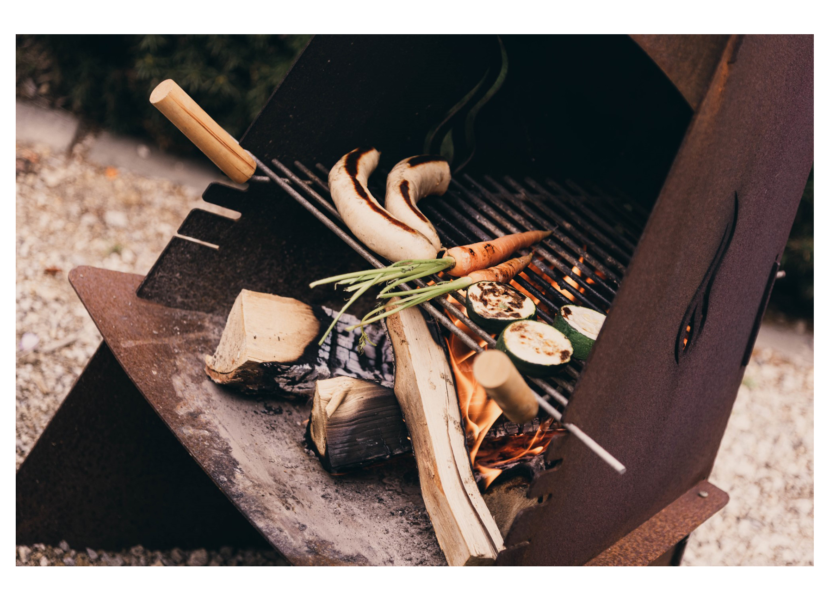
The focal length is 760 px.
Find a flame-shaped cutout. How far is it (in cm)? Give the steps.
Position in the image: (701, 295)
Edges: (678, 363), (736, 192)
Span in the image = √((736 - 678)² + (363 - 192)²) = 181 px
Physical span ≈ 16.2 cm
Distance = focal length · physical span / span in the image = 760 · 16.2 / 181 = 68.0 cm
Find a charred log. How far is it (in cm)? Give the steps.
Position in the image: (291, 348)
Edges: (220, 343), (391, 355)
Span in the image = √((391 - 220)² + (355 - 343)²) = 171 px
Physical span ≈ 18.4 cm
Distance = focal length · physical span / span in the image = 760 · 18.4 / 171 = 81.8 cm
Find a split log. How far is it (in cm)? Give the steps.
Position in the image: (441, 444)
Edges: (403, 312), (473, 563)
Span in the image = √((473 - 403)² + (563 - 312)²) = 261 px
Physical span ≈ 24.9 cm
Distance = focal length · physical span / span in the image = 760 · 24.9 / 261 = 72.5 cm
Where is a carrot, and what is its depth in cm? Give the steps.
Position in the image: (431, 266)
Edges: (310, 286), (549, 233)
Span in the image = √((549 - 310)² + (286 - 233)²) = 245 px
Physical span ≈ 24.3 cm
Distance = focal length · physical span / span in the image = 760 · 24.3 / 245 = 75.4 cm
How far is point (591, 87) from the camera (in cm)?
93.7
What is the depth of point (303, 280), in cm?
93.7
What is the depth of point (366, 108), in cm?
87.8
